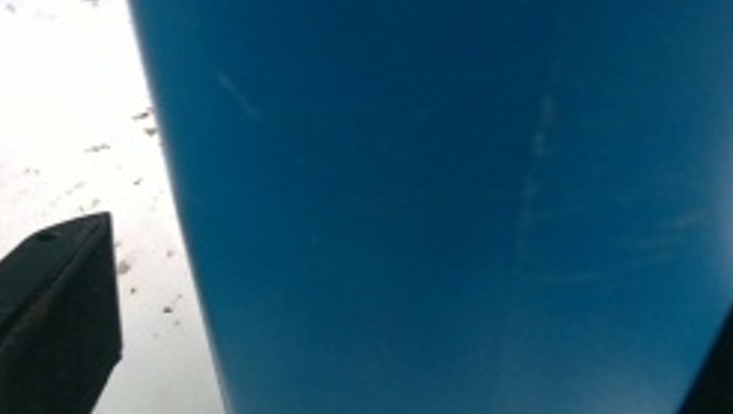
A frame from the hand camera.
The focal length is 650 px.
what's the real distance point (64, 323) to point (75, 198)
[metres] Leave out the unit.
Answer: 0.148
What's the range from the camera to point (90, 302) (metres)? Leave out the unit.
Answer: 0.084
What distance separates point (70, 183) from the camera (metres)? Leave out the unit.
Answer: 0.215
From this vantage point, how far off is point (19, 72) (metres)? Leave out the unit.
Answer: 0.267
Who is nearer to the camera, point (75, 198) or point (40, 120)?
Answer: point (75, 198)
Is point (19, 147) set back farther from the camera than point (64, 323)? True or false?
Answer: true
